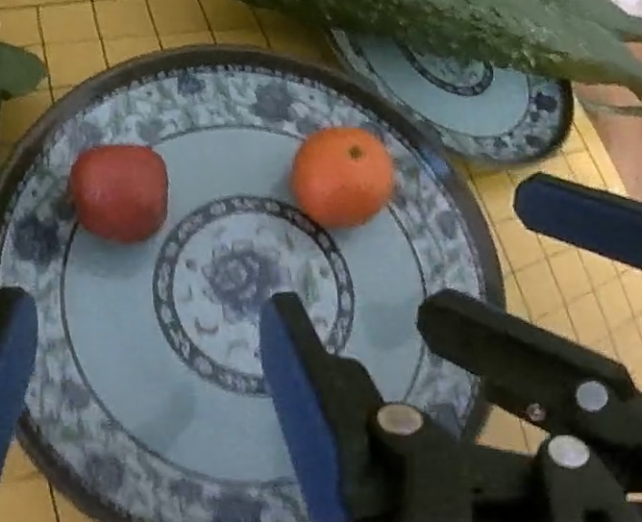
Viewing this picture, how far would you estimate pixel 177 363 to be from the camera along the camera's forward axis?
0.564 feet

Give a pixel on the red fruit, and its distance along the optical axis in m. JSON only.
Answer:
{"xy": [118, 192], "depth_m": 0.156}

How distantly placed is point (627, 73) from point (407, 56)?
130 millimetres

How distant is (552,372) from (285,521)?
86mm

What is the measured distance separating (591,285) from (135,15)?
0.239 metres

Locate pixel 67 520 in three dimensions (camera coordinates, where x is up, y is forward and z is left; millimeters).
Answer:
(-78, 148, 66)

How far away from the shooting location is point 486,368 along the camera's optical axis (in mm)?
130

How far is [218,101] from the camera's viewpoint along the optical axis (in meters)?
0.206

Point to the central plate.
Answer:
(409, 344)

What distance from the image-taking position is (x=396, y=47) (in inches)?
10.30

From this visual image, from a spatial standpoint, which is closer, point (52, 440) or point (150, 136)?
point (52, 440)

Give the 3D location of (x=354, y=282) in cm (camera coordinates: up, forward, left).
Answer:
(-0.7, 20.5, -1.2)

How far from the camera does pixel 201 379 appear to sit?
0.173 metres

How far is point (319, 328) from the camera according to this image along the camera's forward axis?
194 millimetres

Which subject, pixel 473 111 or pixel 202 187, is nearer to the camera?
pixel 202 187

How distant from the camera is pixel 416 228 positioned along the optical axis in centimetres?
22.0

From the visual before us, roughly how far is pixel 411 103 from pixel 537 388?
0.525 ft

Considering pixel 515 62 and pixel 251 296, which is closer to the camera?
pixel 251 296

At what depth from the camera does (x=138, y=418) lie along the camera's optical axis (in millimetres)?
161
